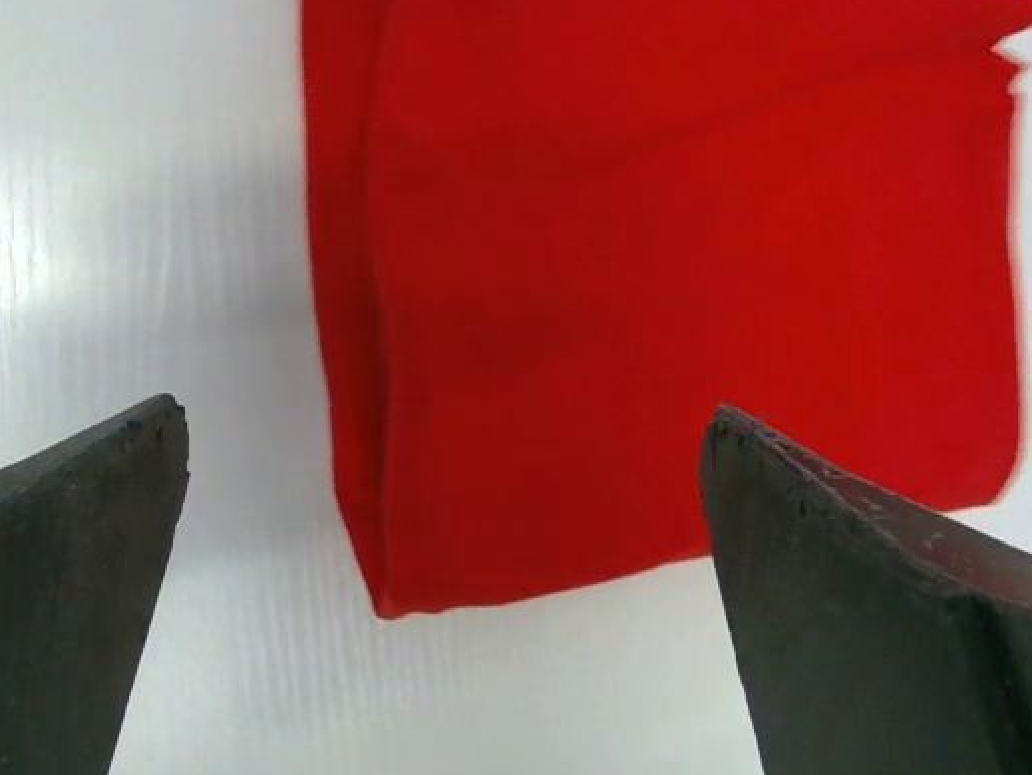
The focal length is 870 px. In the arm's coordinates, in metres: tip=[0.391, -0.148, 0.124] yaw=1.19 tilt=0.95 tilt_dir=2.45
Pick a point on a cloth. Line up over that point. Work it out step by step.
Cloth: pixel (660, 137)
Going straight down, the gripper lands at: (304, 371)
Gap right in the picture ~ 0.117 m
Gap up in the picture ~ 0.077 m
Picture right, in the arm's axes = (cos(yaw), sin(yaw)) = (cos(1.19), sin(1.19)) = (0.372, 0.928)
Picture up, in the arm's axes = (-sin(yaw), cos(yaw)) = (-0.928, 0.372)
Move = gap right * picture right + gap up * picture up = 0.117 * (0.372, 0.928) + 0.077 * (-0.928, 0.372) = (-0.028, 0.137) m
Goal = tip + move = (0.391, -0.148) + (-0.028, 0.137) = (0.363, -0.011) m
Distance to move = sqrt((-0.028)**2 + 0.137**2) = 0.140 m
Already lined up (within 0.02 m)? 0.140 >= 0.02, so no
